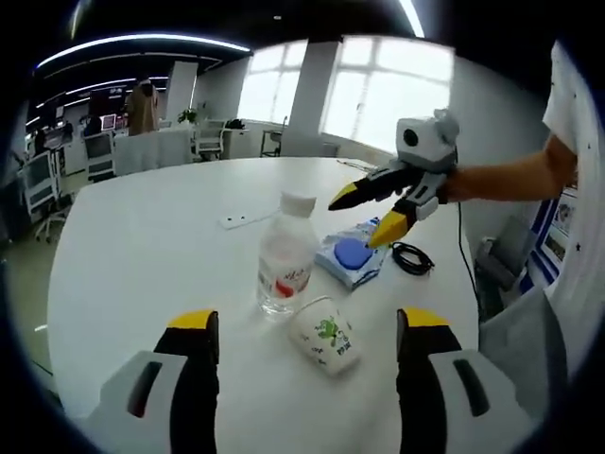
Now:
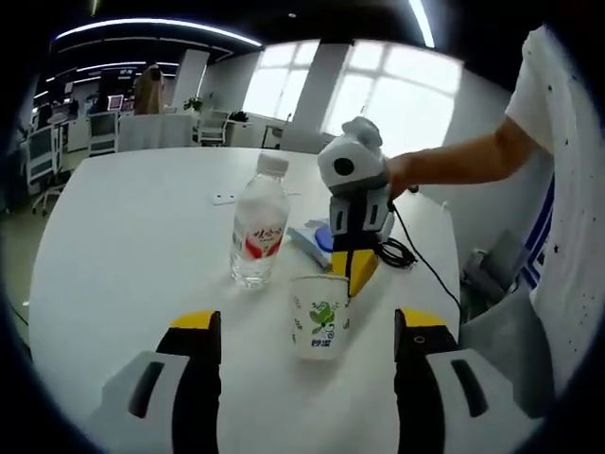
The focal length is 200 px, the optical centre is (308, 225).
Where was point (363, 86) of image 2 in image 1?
[357, 82]
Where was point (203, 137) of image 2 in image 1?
[201, 148]
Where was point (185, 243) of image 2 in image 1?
[204, 278]
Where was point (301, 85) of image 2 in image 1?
[294, 87]
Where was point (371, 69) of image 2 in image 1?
[363, 65]
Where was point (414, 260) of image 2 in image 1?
[431, 265]
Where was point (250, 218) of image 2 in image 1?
[279, 261]
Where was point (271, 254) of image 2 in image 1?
[302, 290]
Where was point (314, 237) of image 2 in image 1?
[334, 255]
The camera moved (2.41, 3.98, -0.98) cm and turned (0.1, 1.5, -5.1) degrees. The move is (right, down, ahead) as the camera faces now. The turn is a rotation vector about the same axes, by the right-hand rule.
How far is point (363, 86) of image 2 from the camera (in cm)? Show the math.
Match in image 1: (357, 82)
Lens distortion: too large to triangulate
Depth ~ 228.1 cm
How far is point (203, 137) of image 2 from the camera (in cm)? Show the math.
Match in image 1: (201, 148)
Lens distortion: too large to triangulate
Depth ~ 264.9 cm
